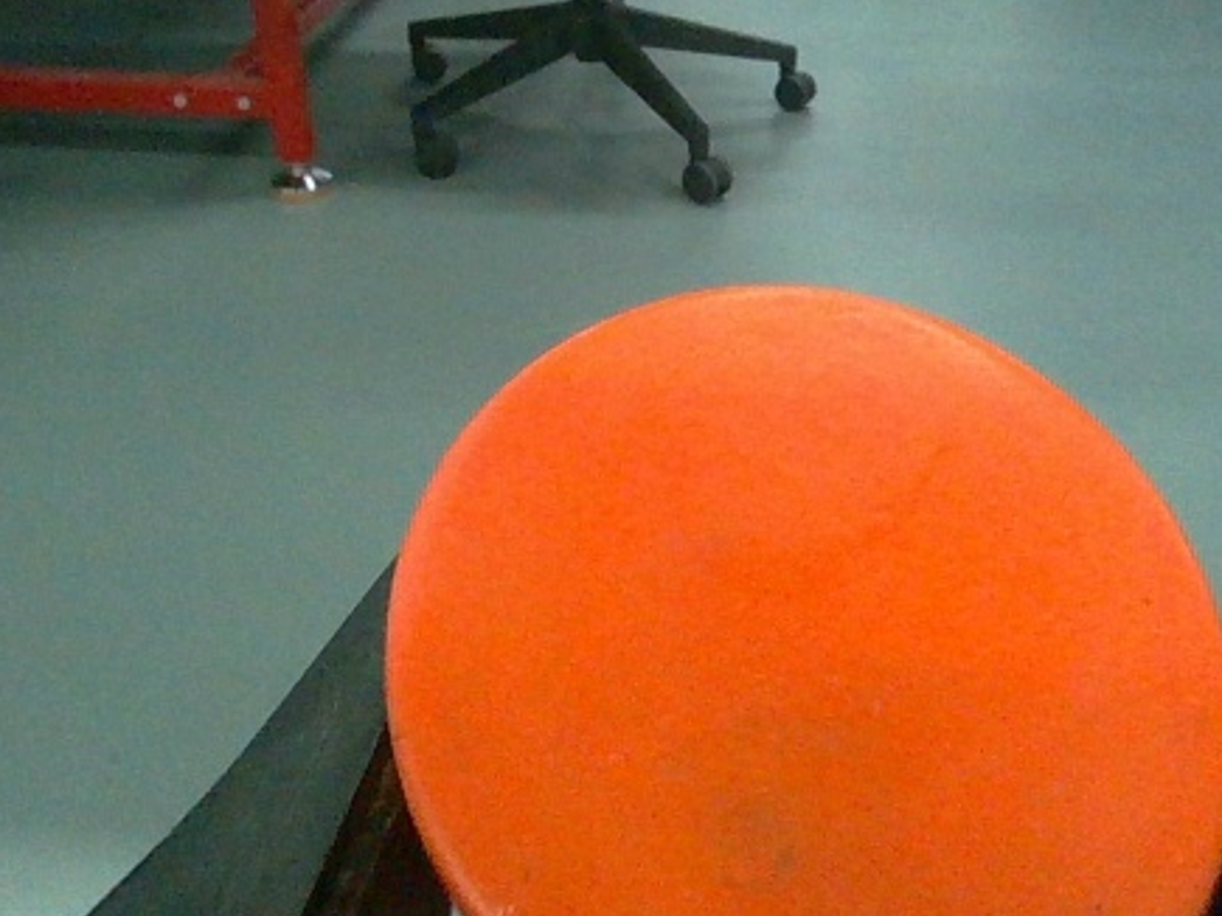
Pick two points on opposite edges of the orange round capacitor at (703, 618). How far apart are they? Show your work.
Real span ≈ 4.8 cm
Opposite edges: (389, 618), (1220, 618)
Apparent span = 1220 − 389 = 831 px
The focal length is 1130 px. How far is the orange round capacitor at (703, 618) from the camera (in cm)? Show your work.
Distance = focal length × real span / apparent span = 1130 × 4.8 / 831 = 6.5 cm
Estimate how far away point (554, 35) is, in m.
1.601
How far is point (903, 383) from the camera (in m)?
0.067
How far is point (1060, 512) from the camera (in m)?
0.064
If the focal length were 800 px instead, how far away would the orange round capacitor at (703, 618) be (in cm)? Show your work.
Distance = focal length × real span / apparent span = 800 × 4.8 / 831 = 4.6 cm
